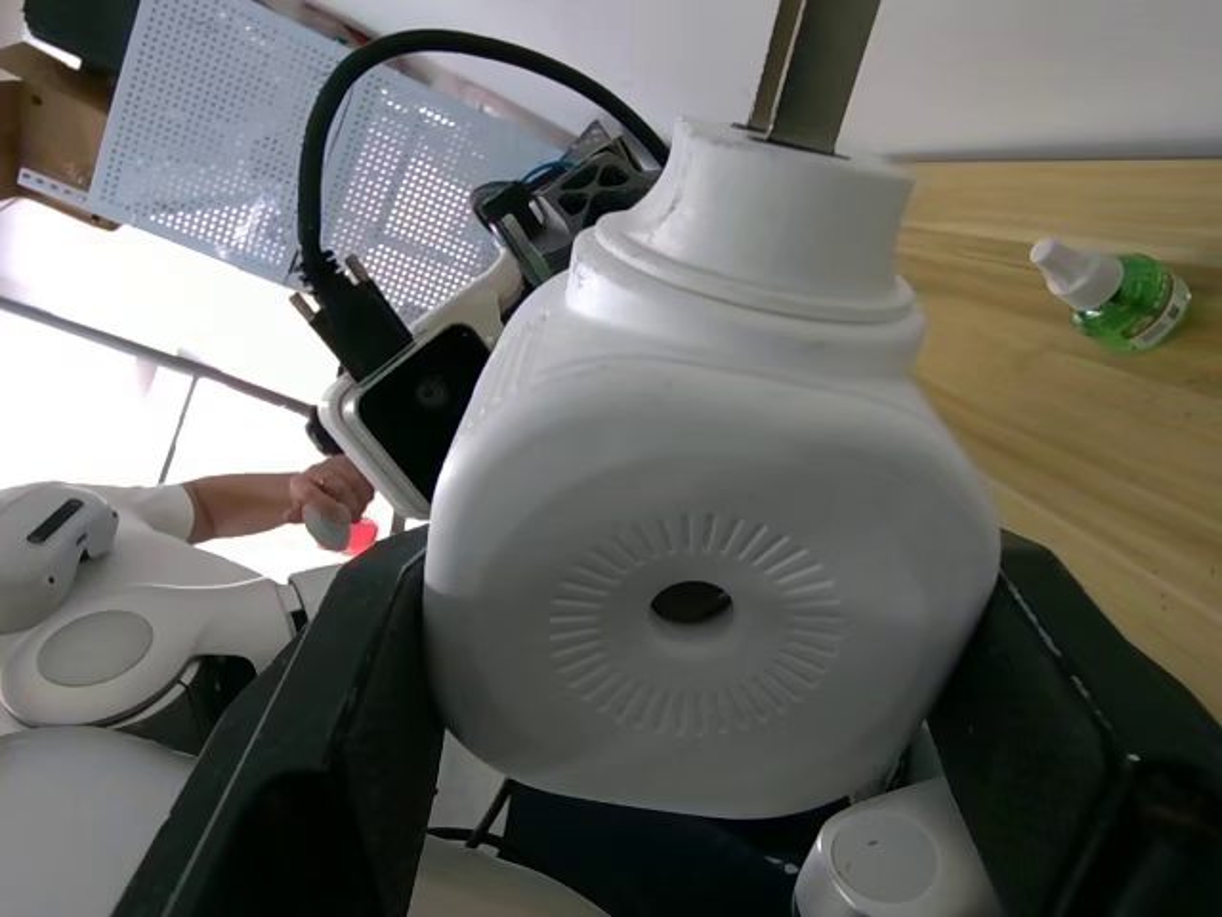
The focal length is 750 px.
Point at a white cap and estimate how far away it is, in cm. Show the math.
Position in the image: (1083, 277)
Endpoints: (1040, 268), (1118, 288)
Apparent size = √((1118 - 1040)² + (288 - 268)²) = 81 px
Real size ≈ 3.6 cm
Distance = focal length · real size / apparent size = 750 · 3.6 / 81 = 33.3 cm
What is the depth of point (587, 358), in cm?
6.8
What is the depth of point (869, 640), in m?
0.075
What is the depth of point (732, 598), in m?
0.075
